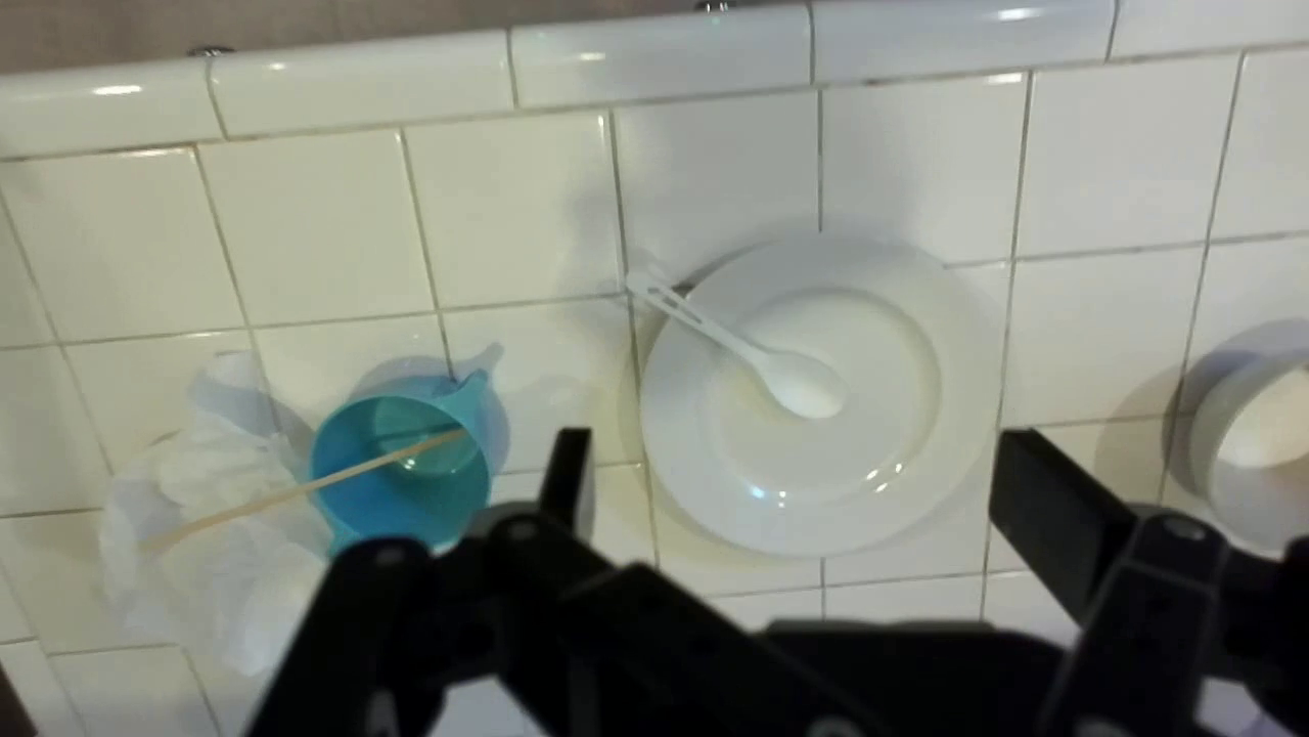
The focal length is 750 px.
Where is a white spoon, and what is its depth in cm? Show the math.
Position in the image: (804, 383)
Opposite edges: (628, 275), (841, 408)
Apparent span = √((841 - 628)² + (408 - 275)²) = 251 px
Physical span ≈ 14.9 cm
Depth = focal length · physical span / apparent span = 750 · 14.9 / 251 = 44.5 cm
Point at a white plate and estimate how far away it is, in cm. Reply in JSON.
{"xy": [966, 379], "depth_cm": 44.2}
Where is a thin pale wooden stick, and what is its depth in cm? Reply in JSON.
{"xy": [307, 488], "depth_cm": 39.7}
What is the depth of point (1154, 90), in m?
0.396
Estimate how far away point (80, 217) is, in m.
0.409
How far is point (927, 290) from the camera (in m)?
0.421
